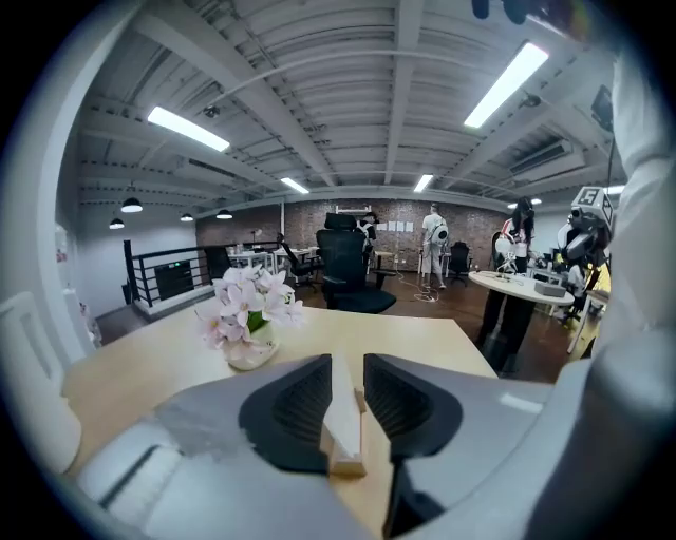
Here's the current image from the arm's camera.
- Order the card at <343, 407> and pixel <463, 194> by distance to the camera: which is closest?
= card at <343, 407>
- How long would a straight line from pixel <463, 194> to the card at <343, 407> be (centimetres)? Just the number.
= 560
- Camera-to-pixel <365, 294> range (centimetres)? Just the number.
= 138
